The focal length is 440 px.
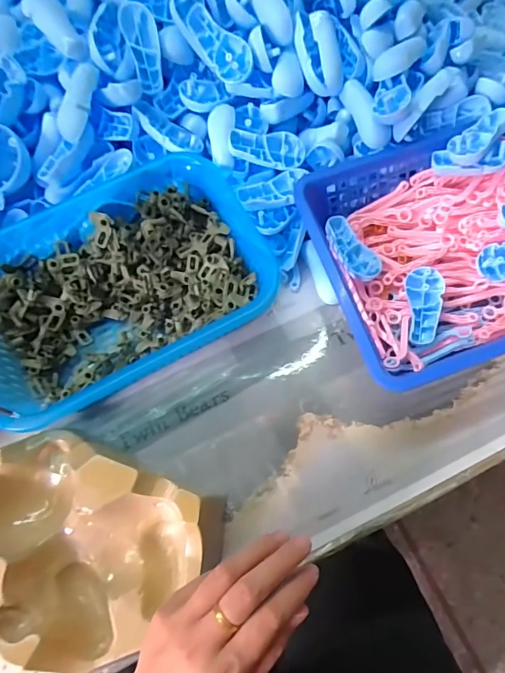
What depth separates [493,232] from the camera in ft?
1.248

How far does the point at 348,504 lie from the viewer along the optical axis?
34.0 cm

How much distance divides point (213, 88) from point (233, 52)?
40mm

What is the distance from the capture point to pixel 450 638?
81.7 centimetres

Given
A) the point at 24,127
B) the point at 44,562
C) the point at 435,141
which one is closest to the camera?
the point at 44,562

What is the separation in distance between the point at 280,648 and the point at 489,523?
0.872 metres

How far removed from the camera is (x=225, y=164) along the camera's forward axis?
0.432 metres

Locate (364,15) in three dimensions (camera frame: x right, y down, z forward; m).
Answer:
(0.105, -0.284, 0.420)

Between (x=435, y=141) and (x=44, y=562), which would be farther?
(x=435, y=141)

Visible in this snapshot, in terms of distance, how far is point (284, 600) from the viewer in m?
0.242

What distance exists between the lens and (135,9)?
0.444m

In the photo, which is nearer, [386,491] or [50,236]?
[386,491]

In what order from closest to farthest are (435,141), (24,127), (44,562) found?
(44,562) < (435,141) < (24,127)

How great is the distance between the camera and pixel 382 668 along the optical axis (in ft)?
1.192

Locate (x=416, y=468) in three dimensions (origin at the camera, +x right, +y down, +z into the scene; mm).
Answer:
(139, 114, 342)

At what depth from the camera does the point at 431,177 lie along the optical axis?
1.370ft

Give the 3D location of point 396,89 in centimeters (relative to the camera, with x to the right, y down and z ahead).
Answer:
(13.0, -21.4, 39.9)

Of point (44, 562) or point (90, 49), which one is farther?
point (90, 49)

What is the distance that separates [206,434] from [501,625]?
34.98 inches

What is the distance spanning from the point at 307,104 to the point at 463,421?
1.092ft

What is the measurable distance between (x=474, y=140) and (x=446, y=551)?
2.862 ft

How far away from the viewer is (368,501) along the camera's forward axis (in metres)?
0.338

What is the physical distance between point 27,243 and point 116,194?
0.094m
